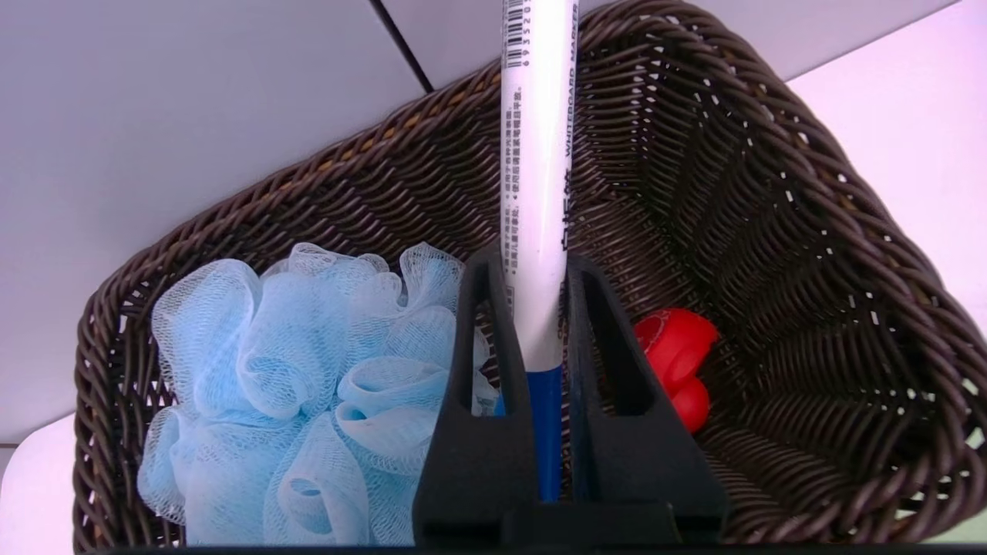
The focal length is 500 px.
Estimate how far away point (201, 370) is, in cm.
16.7
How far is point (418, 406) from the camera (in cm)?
16.1
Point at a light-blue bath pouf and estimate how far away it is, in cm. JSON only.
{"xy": [294, 371], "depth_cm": 16.4}
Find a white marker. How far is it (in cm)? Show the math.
Location: (537, 154)
Endpoints: (501, 248), (566, 251)
Size in the image = √((566 - 501)² + (251 - 248)²) = 65 px
Actual size ≈ 1.4 cm
Distance = focal length · actual size / size in the image = 500 · 1.4 / 65 = 10.8 cm
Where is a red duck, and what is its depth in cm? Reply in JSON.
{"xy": [678, 354], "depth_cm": 19.1}
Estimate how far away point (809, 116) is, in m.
0.155
